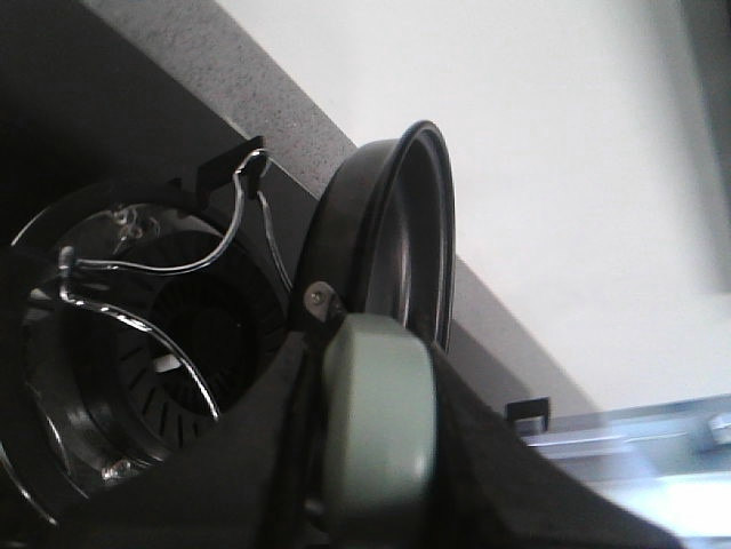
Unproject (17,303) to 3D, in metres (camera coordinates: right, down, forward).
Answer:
(-0.134, 0.021, 0.218)

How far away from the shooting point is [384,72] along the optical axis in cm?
45.9

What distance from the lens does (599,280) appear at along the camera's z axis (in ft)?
2.352

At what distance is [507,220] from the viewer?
619 mm

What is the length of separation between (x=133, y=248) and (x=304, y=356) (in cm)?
17.8

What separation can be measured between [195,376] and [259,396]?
0.554 feet

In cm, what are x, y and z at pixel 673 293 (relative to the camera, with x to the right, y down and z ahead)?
(39.9, 5.7, 73.4)

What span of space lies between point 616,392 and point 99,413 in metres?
0.982

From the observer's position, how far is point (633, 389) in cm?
100.3

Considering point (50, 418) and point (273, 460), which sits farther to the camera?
point (50, 418)

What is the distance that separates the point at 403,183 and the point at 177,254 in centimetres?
11.4

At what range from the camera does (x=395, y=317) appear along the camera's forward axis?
280 mm

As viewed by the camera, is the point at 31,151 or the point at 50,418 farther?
the point at 31,151

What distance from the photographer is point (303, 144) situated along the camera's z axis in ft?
1.504

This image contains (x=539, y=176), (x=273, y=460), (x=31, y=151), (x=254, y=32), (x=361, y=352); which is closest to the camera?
(x=273, y=460)

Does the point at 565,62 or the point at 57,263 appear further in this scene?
the point at 565,62

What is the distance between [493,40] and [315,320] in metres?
0.350

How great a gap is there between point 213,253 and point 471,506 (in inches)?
8.44

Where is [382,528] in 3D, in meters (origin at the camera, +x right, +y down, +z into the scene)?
(0.002, 0.042, 0.084)

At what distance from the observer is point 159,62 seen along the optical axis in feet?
1.148

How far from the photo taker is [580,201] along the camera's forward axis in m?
0.589

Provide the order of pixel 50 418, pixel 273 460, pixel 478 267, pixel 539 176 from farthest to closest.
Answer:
1. pixel 478 267
2. pixel 539 176
3. pixel 50 418
4. pixel 273 460

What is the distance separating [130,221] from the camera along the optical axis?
10.96 inches
